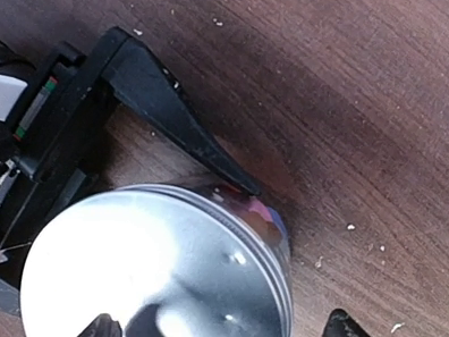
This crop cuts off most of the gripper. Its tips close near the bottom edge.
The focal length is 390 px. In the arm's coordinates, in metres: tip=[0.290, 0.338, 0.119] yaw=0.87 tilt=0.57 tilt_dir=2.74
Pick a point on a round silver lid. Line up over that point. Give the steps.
Round silver lid: pixel (138, 255)
Where the gripper would land: (220, 330)
Error right in the image ~ -0.022 m
Error up in the image ~ 0.020 m
Image right, in the arm's axes = (cos(yaw), sin(yaw)) = (cos(0.87), sin(0.87)) = (0.645, 0.764)
Image up, in the arm's axes = (-sin(yaw), cos(yaw)) = (-0.764, 0.645)
Move = error right * image right + error up * image up = -0.022 * (0.645, 0.764) + 0.020 * (-0.764, 0.645) = (-0.029, -0.004) m
Goal = tip + move = (0.290, 0.338) + (-0.029, -0.004) = (0.261, 0.334) m
Distance to move = sqrt((-0.029)**2 + (-0.004)**2) = 0.029 m
Already lined up (within 0.02 m)? 0.029 >= 0.02, so no
